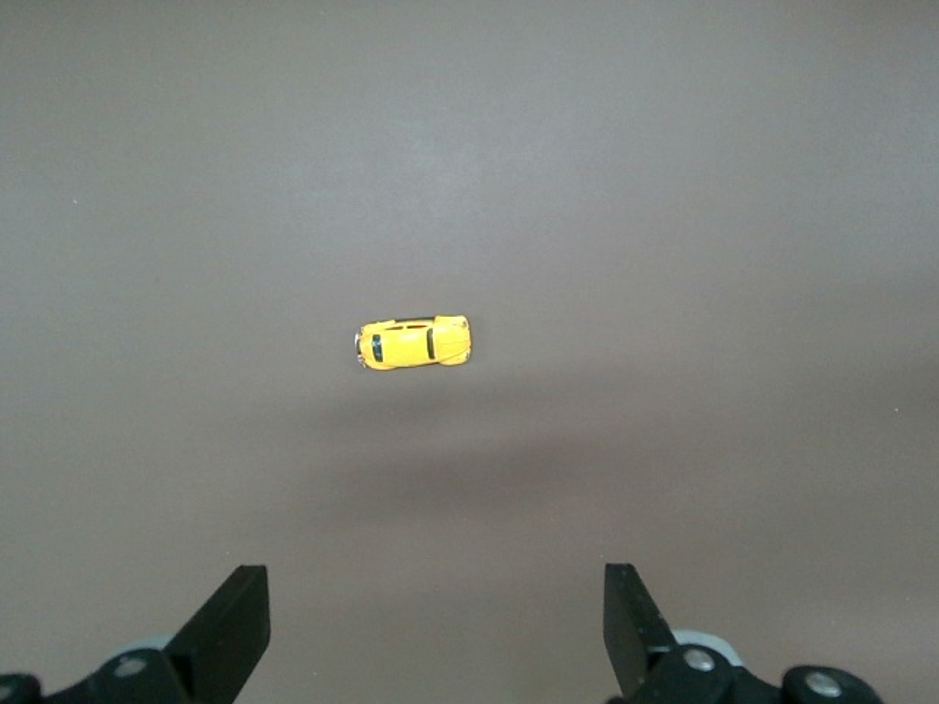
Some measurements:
In image space from the wrist cam, does the gripper go up or down toward the car near (399, 343)? up
Estimate the camera's range to the car near (399, 343). [cm] roughly 53.3 centimeters
Is the car near (399, 343) left or right of the gripper, and by how much, in cm? left: 6.0 centimeters
